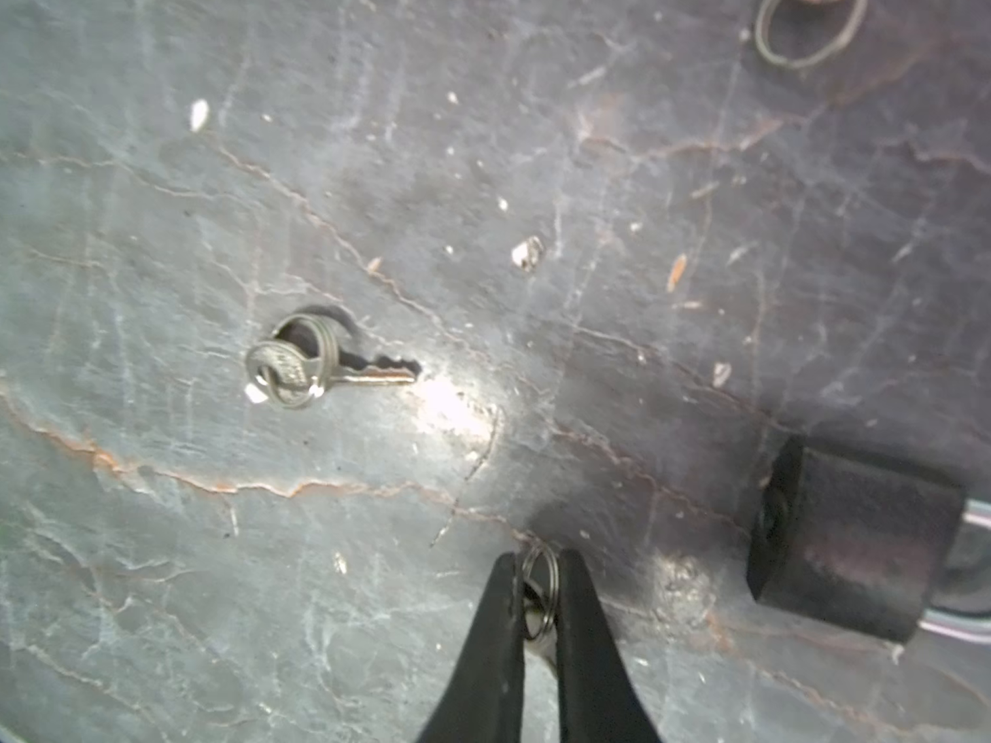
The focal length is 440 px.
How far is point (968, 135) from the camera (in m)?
0.077
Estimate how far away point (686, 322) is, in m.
0.090
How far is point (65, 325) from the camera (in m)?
0.114
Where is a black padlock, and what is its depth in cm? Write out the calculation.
Pixel: (859, 520)
Edges: (885, 639), (933, 473)
Size in pixels = √((933 - 885)² + (639 - 473)²) = 173 px
Physical size ≈ 3.1 cm
Depth = focal length · physical size / size in pixels = 440 · 3.1 / 173 = 7.9 cm
